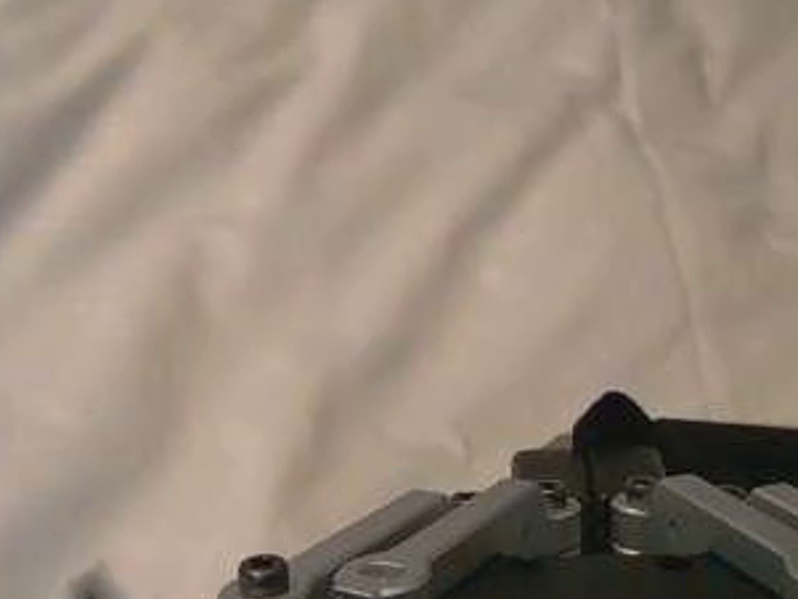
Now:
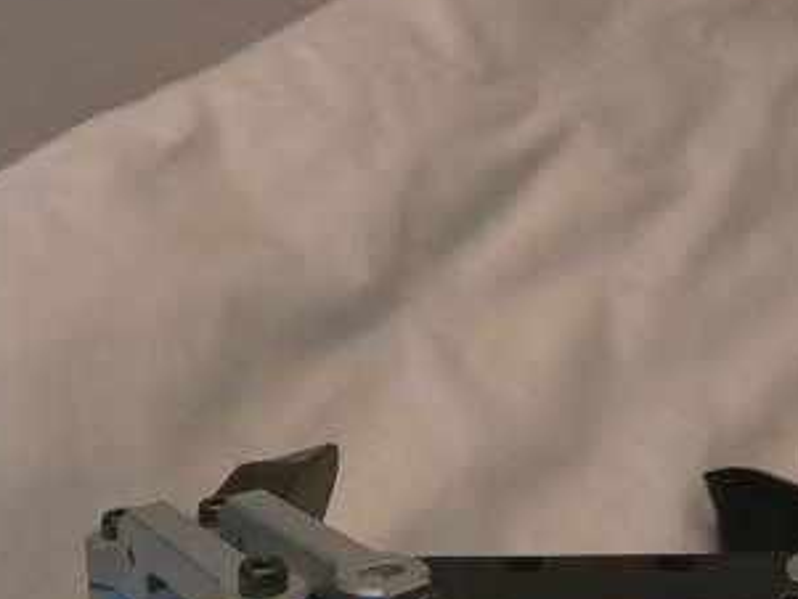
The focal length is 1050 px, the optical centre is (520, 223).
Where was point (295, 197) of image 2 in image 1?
out of view
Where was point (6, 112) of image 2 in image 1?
out of view
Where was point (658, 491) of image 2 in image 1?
[255, 473]
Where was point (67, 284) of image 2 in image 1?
out of view
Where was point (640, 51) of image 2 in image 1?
out of view
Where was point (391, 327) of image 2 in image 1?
out of view
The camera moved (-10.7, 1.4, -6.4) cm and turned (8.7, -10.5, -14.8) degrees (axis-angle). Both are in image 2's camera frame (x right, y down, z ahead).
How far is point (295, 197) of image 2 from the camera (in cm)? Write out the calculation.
Match in image 1: out of view, so can't triangulate
Depth by eye: about 45.3 cm
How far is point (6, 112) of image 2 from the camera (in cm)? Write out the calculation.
Match in image 1: out of view, so can't triangulate
Depth by eye: about 75.6 cm
